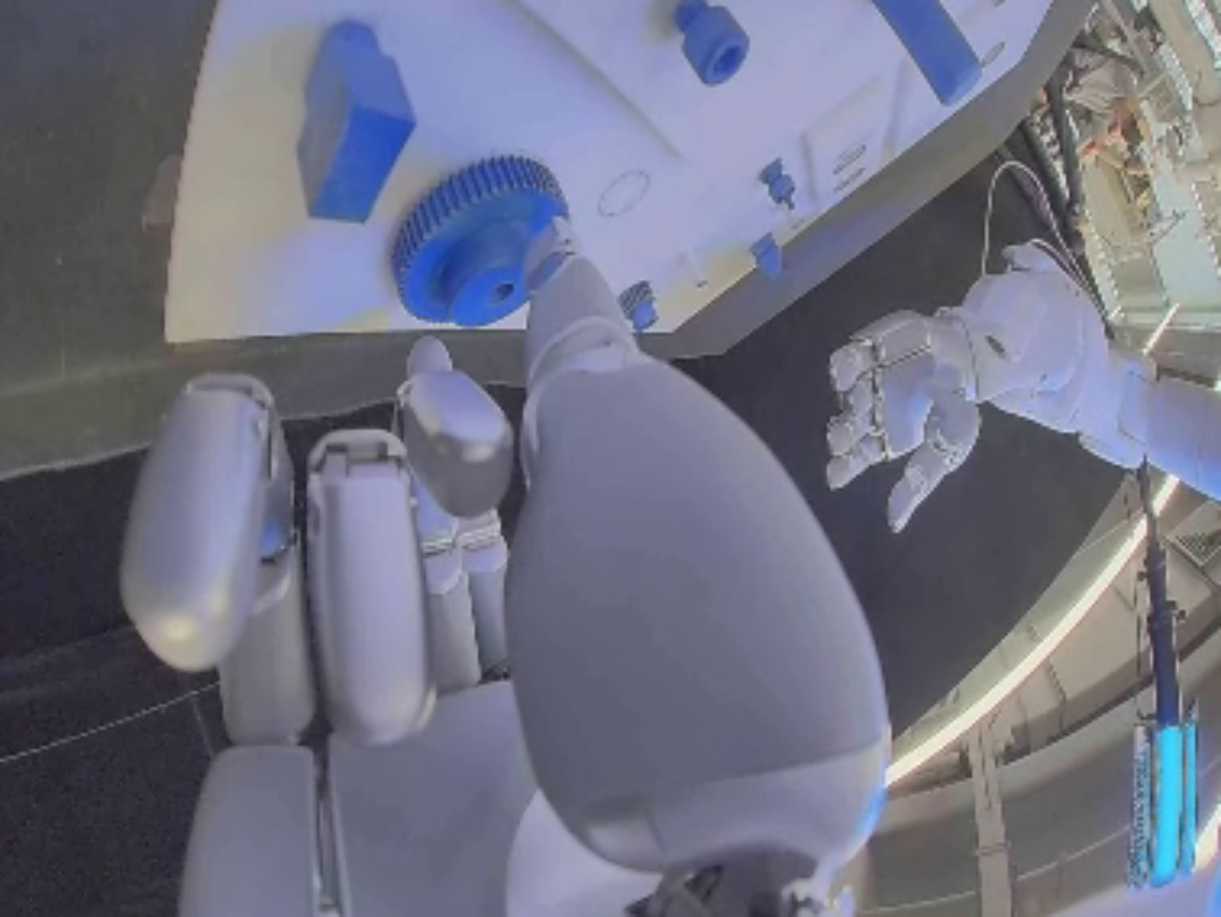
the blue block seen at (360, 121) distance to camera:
5.7 centimeters
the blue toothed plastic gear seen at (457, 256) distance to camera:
12.0 centimeters
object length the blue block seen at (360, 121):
2.9 centimeters
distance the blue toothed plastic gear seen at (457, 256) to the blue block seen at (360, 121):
6.3 centimeters
